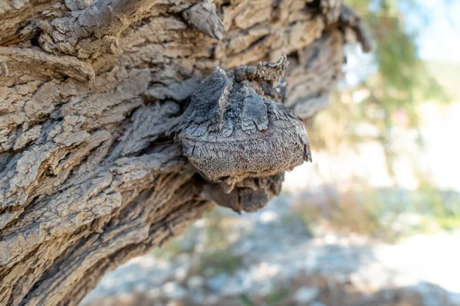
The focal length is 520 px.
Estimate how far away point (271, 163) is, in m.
0.460
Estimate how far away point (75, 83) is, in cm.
47.9
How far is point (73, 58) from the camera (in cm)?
45.6
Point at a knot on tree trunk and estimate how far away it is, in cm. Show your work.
Position in the image: (243, 135)
Endpoints: (238, 68), (248, 210)
Size in pixels = √((248 − 238)² + (210 − 68)²) = 142 px
True size ≈ 13.0 cm
Distance from the camera = focal length × true size / size in pixels = 520 × 13.0 / 142 = 47.6 cm
